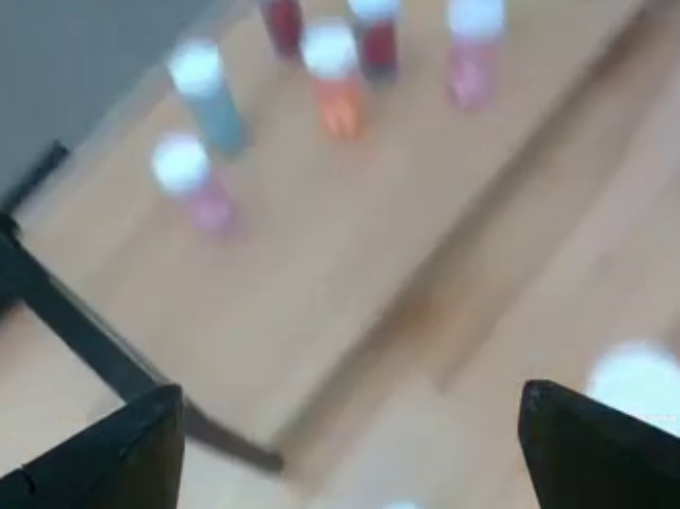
Give me the depth of point (676, 232). (Unit: mm) Roughly is fine. Return JSON. Answer: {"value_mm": 387}
Please tell me the depth of point (134, 333) as seen from the camera. (Unit: mm) Roughly is fine. Return JSON. Answer: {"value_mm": 346}
Tell me how far into the scene point (584, 111) sits, measured from the camera. (Unit: mm) Roughly is fine. Return JSON. Answer: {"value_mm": 426}
